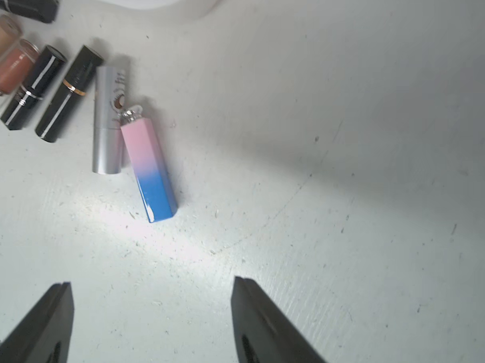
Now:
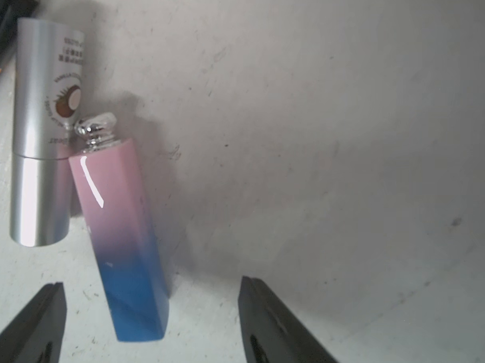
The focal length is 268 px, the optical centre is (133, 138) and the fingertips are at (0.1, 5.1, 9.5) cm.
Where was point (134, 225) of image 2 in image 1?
[153, 156]
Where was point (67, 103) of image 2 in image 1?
[119, 102]
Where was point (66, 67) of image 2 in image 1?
[118, 85]
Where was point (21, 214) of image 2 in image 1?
[99, 157]
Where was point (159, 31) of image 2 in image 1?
[160, 66]
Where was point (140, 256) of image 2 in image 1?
[157, 171]
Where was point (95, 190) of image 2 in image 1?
[133, 141]
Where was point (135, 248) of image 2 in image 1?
[154, 169]
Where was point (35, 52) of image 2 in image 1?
[104, 79]
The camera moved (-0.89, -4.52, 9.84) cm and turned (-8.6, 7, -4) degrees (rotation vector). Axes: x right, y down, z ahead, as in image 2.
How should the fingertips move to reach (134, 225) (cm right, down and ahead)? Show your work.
Match in image 1: (153, 156)
Lens distortion: small
Without the rotation = (153, 156) rotated by (8.6, -7, 4) degrees = (120, 116)
Shift in y = 116 - 225 = -109 px
Pixels from centre = 116 - 138 = -22 px
Depth = (focal length × move down - pixels from centre × move ahead) / shift = (268 × (-4.52) - (-22) × 9.84) / (-109) = (-1211.36 - (-216.48)) / (-109) = -994.88 / (-109) = 9.1 cm
Right of the camera ≈ 0.0 cm
Down from the camera ≈ 2.8 cm
Offset = (right, down, depth) - fingertips = (0.0, 2.8, 9.1) - (0.1, 5.1, 9.5) = (-0.1, -2.3, -0.4) cm
Between the fingers? no
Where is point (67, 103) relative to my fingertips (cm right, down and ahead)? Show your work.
Match in image 1: (119, 102)
Lens distortion: small
Without the rotation = (119, 102) rotated by (8.6, -7, 4) degrees = (89, 57)
Shift in y = 57 - 103 = -46 px
Pixels from centre = 57 - 138 = -81 px
Depth = (focal length × move down - pixels from centre × move ahead) / shift = (268 × (-4.52) - (-81) × 9.84) / (-46) = (-1211.36 - (-797.04)) / (-46) = -414.32 / (-46) = 9.0 cm
Right of the camera = (x - centre x) × depth / focal length = (67 - 133) × 9.0 / 268 = -2.2 cm
Down from the camera = (y - centre y) × depth / focal length = (103 - 138) × 9.0 / 268 = -1.2 cm
Offset = (right, down, depth) - fingertips = (-2.2, -1.2, 9.0) - (0.1, 5.1, 9.5) = (-2.3, -6.3, -0.5) cm
Between the fingers? no
